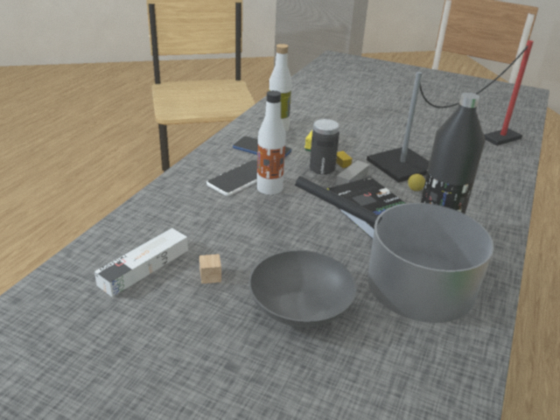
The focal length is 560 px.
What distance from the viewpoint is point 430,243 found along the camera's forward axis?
3.548 ft

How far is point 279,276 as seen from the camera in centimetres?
100.2

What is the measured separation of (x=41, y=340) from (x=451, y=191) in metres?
0.75

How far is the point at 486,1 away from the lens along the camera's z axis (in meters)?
2.59

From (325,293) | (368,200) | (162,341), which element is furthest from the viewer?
(368,200)

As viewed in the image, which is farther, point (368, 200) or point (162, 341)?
point (368, 200)

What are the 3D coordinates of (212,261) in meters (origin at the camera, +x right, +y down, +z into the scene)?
(-0.122, 0.092, 0.997)

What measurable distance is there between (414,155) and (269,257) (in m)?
0.60

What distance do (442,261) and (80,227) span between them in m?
1.77

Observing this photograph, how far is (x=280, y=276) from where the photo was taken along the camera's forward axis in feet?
3.29

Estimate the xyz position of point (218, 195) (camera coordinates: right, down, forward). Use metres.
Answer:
(-0.139, -0.032, 1.249)

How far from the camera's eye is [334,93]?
5.891 feet

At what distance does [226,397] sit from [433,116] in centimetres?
116.3

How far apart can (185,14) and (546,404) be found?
2.05 metres

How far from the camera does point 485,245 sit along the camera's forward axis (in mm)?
976

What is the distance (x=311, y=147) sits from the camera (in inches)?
52.20

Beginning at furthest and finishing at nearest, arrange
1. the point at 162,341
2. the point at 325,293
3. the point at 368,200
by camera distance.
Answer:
the point at 368,200 > the point at 325,293 > the point at 162,341

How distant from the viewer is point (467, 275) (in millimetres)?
890

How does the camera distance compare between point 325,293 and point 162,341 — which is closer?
point 162,341

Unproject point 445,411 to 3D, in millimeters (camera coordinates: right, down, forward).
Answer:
(236, 288, 795)

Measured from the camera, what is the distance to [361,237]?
1139mm

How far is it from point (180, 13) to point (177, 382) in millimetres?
1996
